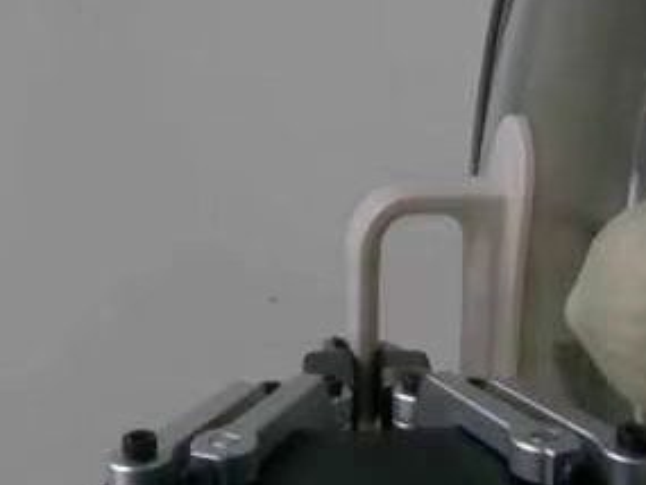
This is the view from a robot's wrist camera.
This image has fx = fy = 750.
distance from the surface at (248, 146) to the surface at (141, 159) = 73 mm.
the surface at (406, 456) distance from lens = 159 mm.
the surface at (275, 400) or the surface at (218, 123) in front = The surface at (275, 400).
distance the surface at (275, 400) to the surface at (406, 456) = 42 mm.
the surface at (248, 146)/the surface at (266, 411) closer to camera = The surface at (266, 411).
